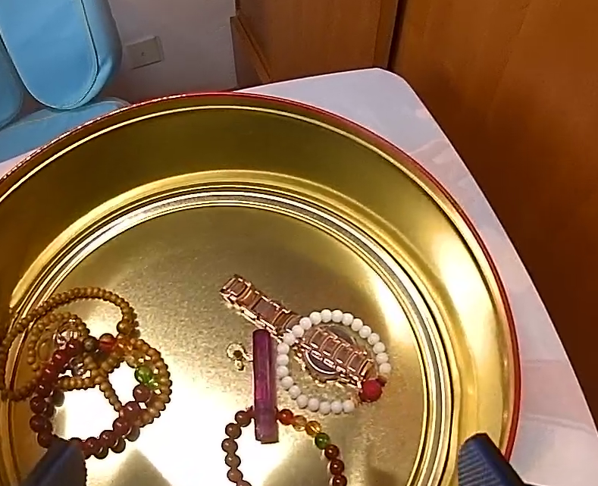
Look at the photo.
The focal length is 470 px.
Question: Point x=423, y=333 is how far from the camera?
Answer: 245mm

Question: Which is at less depth: the round gold tin at x=483, y=352 or the purple bar at x=264, y=390?
Answer: The round gold tin

Question: I want to know how far the metal watch at x=252, y=296 is from the camera.
Answer: 265mm

